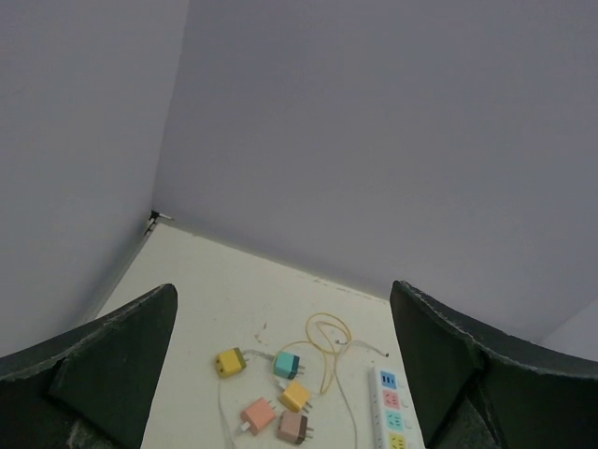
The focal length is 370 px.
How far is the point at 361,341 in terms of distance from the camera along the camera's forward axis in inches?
33.24

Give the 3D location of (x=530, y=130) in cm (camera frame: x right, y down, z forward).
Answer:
(45.0, -19.4, 72.1)

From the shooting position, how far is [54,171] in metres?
0.416

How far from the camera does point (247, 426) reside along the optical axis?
0.603 metres

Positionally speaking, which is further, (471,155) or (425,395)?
(471,155)

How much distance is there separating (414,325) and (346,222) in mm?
774

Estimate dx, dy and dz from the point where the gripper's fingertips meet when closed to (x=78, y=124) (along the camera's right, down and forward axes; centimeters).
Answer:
(-26.3, -14.7, 28.4)

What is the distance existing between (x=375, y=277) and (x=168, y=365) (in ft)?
1.862

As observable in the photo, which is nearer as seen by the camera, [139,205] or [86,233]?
[86,233]

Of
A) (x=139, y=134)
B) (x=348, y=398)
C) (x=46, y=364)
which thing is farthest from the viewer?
(x=348, y=398)

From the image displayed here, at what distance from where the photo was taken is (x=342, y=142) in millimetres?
768

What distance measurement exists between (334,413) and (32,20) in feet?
2.322

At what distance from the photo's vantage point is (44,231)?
17.40 inches

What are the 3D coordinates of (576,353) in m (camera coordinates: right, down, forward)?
(0.748, 0.346, 0.994)

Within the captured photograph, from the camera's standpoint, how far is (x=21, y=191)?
36.8 cm

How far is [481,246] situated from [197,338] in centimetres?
69.9

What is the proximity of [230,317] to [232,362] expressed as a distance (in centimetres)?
12.3

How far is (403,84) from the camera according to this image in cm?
68.7

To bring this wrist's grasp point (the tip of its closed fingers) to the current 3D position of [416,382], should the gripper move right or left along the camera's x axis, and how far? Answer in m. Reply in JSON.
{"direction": "right", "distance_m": 0.045}

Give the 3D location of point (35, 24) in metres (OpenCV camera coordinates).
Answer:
(-0.230, -0.173, 0.309)

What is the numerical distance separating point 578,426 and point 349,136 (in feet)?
2.426

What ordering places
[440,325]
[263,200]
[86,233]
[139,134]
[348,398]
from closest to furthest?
[440,325] < [86,233] < [139,134] < [348,398] < [263,200]

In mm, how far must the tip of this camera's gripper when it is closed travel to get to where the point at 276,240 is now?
795

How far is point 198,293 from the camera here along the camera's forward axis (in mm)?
777

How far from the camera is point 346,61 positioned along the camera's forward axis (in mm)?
671

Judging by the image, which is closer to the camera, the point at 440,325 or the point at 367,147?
the point at 440,325

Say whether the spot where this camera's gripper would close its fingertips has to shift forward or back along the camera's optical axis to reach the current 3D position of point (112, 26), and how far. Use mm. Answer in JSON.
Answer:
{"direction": "forward", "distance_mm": 278}
